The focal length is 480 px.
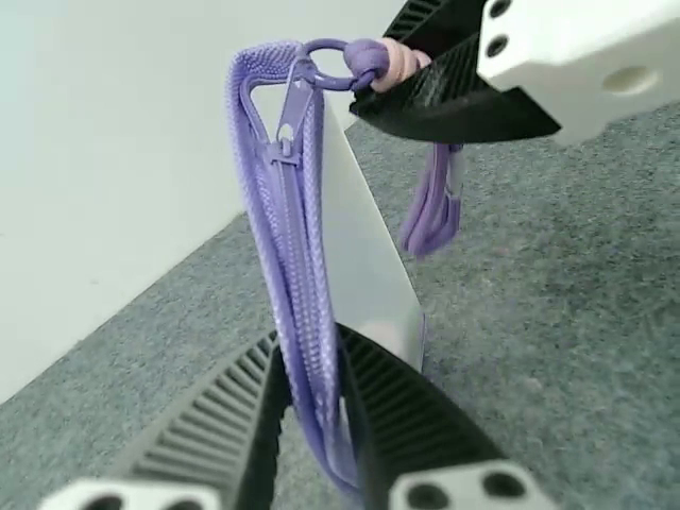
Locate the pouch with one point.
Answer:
[367,267]

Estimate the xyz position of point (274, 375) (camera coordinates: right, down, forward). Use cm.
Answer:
(-1.5, 2.8, 11.1)

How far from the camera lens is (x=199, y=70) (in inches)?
19.45

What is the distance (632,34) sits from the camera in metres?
0.093

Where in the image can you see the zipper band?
(309, 352)

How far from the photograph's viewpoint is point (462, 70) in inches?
4.95

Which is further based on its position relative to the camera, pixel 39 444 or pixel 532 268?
pixel 39 444

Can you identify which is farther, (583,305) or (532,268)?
(532,268)

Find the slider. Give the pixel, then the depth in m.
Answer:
(288,132), 0.133 m

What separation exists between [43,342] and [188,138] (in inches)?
9.78

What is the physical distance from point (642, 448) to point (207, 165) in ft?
1.498

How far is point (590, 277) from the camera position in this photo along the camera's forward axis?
1.071 ft

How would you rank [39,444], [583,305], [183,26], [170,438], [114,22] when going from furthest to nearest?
[183,26] > [114,22] > [39,444] > [583,305] > [170,438]

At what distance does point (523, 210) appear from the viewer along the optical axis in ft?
1.304

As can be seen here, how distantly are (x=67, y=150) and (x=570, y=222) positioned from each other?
1.435 feet

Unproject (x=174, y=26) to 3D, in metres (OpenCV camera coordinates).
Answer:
(-0.159, -0.223, 0.468)

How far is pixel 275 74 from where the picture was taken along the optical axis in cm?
13.8

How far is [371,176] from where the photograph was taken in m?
0.523

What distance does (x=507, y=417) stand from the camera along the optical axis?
27.7cm

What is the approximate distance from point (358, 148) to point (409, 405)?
50.9cm
